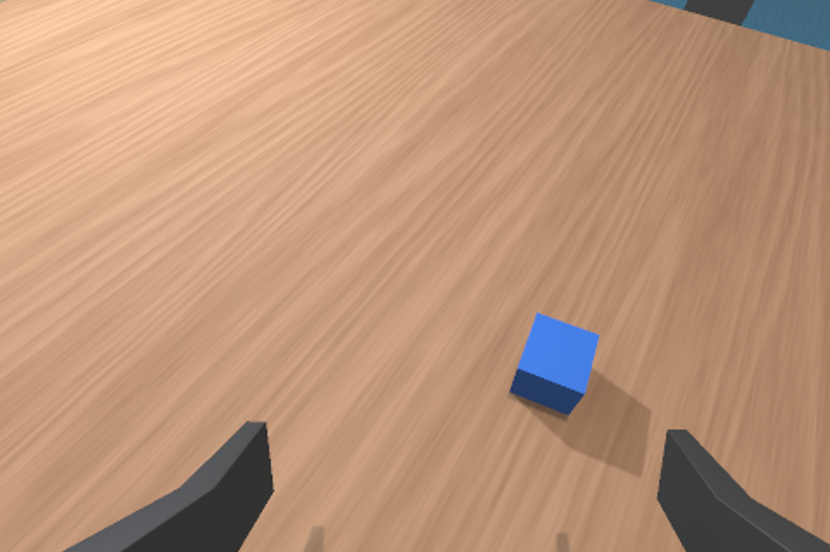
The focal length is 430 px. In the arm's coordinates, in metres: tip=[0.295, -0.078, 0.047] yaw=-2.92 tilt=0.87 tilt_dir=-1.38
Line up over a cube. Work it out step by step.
Cube: at (554, 364)
Where the gripper would land if it went straight down: (456, 511)
Offset right in the image: about 0.041 m
Offset up in the image: about 0.055 m
Image right, in the arm's axes = (cos(yaw), sin(yaw)) = (cos(-2.92), sin(-2.92)) = (-0.976, -0.220)
Image up, in the arm's axes = (-sin(yaw), cos(yaw)) = (0.220, -0.976)
Move = offset right * image right + offset up * image up = 0.041 * (-0.976, -0.220) + 0.055 * (0.220, -0.976) = (-0.028, -0.063) m
New position = tip + move = (0.295, -0.078) + (-0.028, -0.063) = (0.267, -0.141) m
Distance to move = sqrt((-0.028)^2 + (-0.063)^2) = 0.069 m
Lined up already (within 0.02 m)? 0.069 >= 0.02, so no
